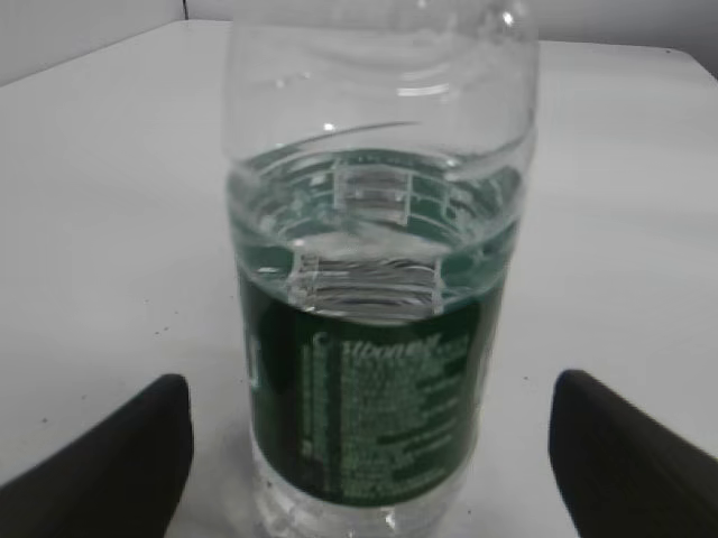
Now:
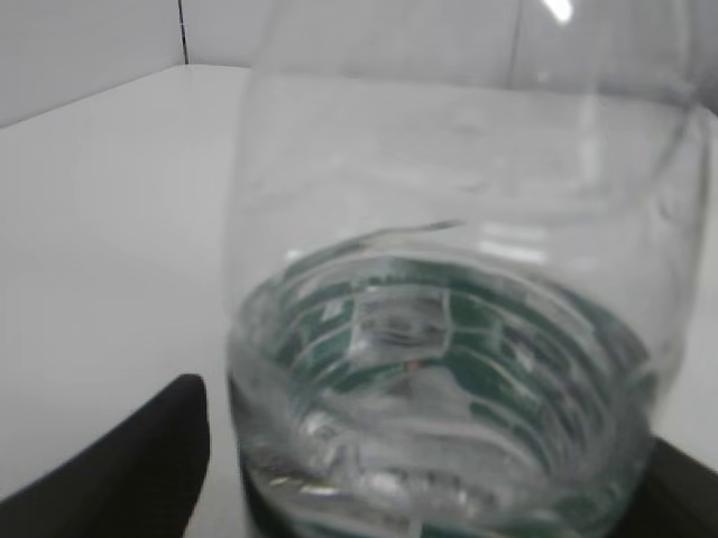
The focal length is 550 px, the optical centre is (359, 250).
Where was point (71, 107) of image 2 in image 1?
[78, 60]
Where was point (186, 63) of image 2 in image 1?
[186, 18]
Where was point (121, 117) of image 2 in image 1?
[126, 68]
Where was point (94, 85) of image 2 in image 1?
[99, 40]
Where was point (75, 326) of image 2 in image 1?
[100, 239]
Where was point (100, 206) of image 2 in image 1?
[113, 146]
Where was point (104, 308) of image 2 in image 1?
[123, 226]
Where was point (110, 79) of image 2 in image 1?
[113, 33]
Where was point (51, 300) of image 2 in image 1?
[77, 220]
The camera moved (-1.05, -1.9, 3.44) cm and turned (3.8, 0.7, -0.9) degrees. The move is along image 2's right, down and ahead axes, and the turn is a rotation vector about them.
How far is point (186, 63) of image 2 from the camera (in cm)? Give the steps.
Match in image 1: (186, 18)
Lens distortion: small
With the camera's turn undone = (186, 18) rotated by (-3.8, -0.7, 0.9) degrees = (186, 56)
Disparity in y = 56 - 63 = -7 px, too small to triangulate
Estimated depth ≈ 67.8 cm
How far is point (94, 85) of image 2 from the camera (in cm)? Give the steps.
Match in image 1: (99, 40)
Lens distortion: small
With the camera's turn undone = (99, 40) rotated by (-3.8, -0.7, 0.9) degrees = (100, 76)
Disparity in y = 76 - 85 = -9 px, too small to triangulate
Estimated depth ≈ 53.7 cm
